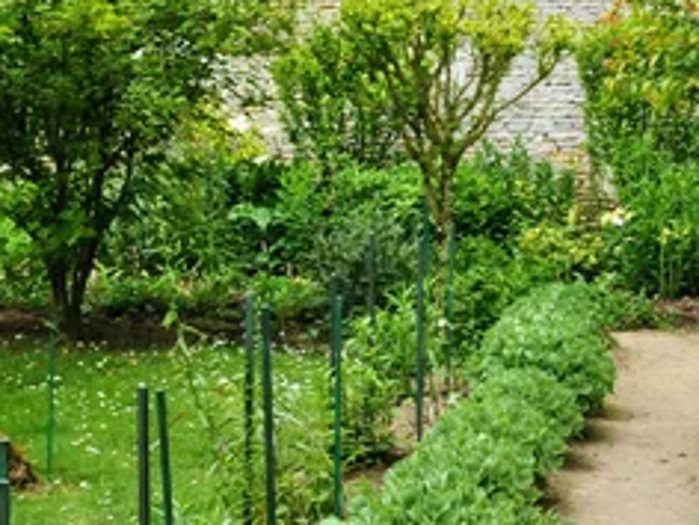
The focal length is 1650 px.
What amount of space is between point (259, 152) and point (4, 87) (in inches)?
127

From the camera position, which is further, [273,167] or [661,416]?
[273,167]

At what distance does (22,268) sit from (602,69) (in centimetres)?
523

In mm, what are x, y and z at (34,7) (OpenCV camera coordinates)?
(-1974, -1598, 10465)

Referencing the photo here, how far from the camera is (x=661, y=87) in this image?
827 cm

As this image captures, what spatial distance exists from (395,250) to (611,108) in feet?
11.3

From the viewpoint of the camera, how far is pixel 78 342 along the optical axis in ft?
38.0

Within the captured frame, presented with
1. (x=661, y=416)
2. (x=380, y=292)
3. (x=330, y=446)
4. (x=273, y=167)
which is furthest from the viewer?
(x=273, y=167)

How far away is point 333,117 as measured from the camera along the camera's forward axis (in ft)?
46.4

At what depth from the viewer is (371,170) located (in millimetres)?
13652

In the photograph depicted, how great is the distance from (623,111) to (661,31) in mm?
5935

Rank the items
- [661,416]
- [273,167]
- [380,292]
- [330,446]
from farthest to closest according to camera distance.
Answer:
[273,167], [380,292], [661,416], [330,446]

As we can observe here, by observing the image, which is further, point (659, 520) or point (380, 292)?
point (380, 292)

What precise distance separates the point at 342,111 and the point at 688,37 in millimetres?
6271

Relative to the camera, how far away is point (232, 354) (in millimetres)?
10889

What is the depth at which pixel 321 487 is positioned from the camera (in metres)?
6.63

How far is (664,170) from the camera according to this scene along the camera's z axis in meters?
13.7

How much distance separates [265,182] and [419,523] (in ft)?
28.5

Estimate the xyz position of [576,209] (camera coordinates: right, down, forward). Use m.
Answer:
(1.97, -0.46, 14.23)

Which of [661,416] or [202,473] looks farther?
[661,416]

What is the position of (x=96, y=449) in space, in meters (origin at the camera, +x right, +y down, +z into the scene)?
(-1.26, 0.93, 8.29)

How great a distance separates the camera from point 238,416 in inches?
259

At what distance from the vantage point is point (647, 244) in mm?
13306
